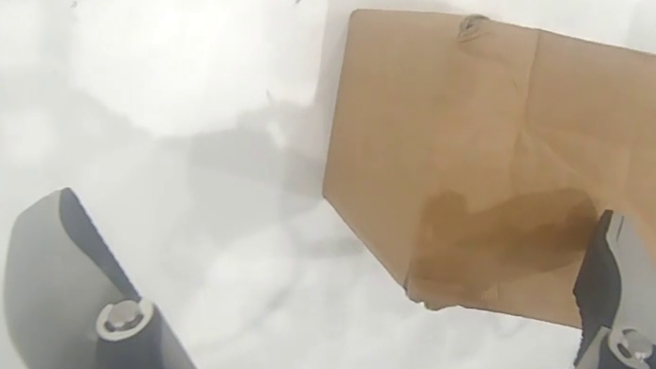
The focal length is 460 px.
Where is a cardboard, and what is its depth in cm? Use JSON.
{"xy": [483, 144], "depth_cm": 11.4}
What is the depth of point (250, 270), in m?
0.20
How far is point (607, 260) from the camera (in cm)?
10.5
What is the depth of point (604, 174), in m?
0.12
